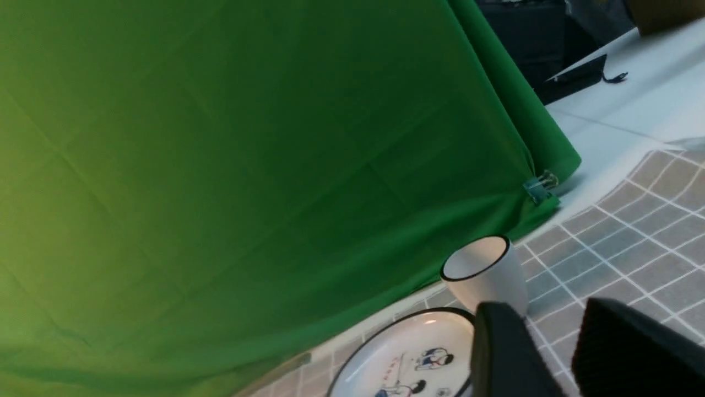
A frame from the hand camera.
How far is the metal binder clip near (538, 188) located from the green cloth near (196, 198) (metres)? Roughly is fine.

Approx. 0.46 m.

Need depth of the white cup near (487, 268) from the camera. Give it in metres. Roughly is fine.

Approx. 0.48 m.

